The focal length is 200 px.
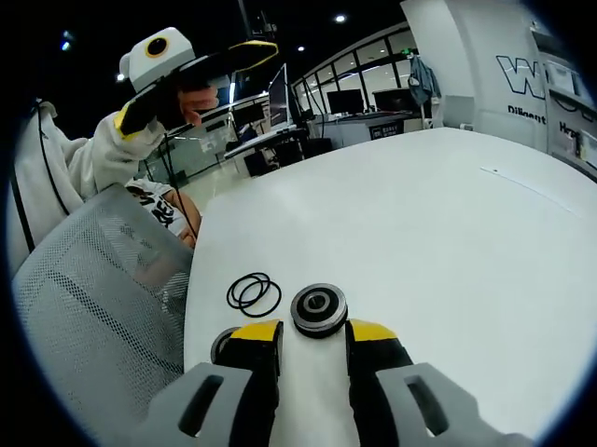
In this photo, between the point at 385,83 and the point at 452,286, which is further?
the point at 385,83

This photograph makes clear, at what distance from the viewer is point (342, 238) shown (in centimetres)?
22.2

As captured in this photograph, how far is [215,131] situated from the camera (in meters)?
4.542

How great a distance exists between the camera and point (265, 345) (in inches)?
3.06

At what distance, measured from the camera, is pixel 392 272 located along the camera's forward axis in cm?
16.2

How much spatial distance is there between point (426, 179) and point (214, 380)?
378 millimetres

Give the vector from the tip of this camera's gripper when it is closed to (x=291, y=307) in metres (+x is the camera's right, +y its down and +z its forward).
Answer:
(-0.016, -0.003, 0.013)

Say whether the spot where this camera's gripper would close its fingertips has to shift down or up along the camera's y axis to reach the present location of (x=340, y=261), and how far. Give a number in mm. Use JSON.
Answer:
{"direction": "up", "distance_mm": 29}

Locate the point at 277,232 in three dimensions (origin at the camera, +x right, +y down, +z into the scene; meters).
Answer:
(-0.042, 0.005, 0.271)

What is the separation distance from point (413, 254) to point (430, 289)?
0.045 meters

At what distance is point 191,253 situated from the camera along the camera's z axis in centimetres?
29.8

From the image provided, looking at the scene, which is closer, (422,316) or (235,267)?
(422,316)

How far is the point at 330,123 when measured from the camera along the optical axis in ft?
7.650

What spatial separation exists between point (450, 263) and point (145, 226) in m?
0.394

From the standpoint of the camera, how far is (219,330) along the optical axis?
0.151 metres

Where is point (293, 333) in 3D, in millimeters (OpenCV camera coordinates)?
(-11, 81, 136)

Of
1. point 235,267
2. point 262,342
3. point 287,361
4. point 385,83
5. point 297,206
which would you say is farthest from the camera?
point 385,83

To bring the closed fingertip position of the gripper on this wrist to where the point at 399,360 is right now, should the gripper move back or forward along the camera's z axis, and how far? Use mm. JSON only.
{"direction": "back", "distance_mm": 71}

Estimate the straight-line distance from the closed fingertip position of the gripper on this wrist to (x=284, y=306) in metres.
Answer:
0.043

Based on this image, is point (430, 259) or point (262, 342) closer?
point (262, 342)

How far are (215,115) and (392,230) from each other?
6.158 metres

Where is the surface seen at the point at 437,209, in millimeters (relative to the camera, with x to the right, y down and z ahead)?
(169, -26, 219)

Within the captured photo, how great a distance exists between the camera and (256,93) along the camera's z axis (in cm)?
461.6

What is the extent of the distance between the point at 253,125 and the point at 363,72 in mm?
2668

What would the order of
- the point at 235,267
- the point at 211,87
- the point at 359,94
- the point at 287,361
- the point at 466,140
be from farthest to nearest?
the point at 359,94, the point at 466,140, the point at 235,267, the point at 211,87, the point at 287,361

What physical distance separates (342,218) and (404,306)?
151mm

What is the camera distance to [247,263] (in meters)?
0.229
